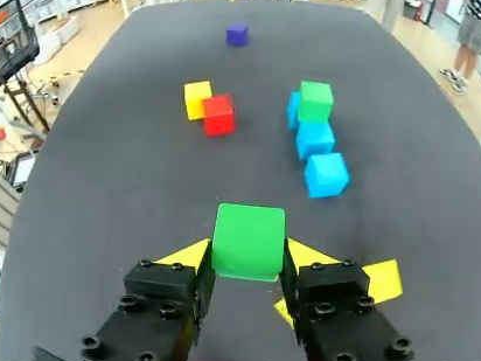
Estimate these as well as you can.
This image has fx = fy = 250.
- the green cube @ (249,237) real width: 2.9 centimeters.
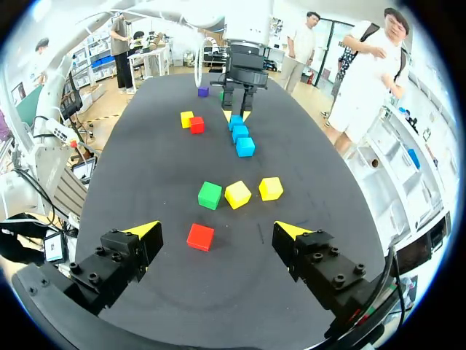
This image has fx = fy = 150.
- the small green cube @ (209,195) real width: 3.3 centimeters.
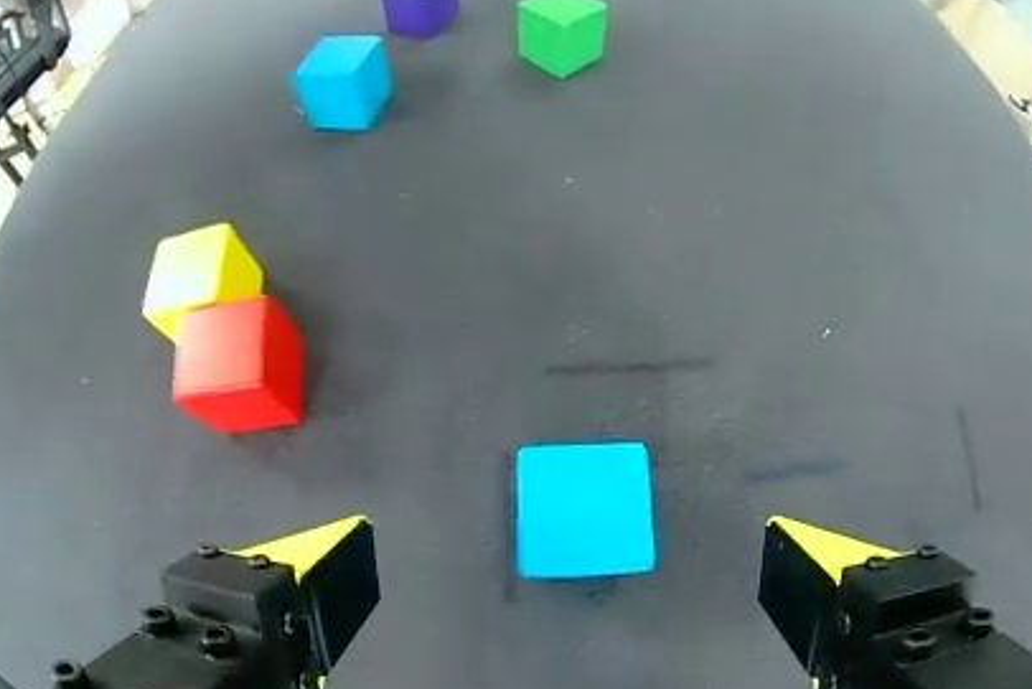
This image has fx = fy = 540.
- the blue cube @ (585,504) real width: 3.1 centimeters.
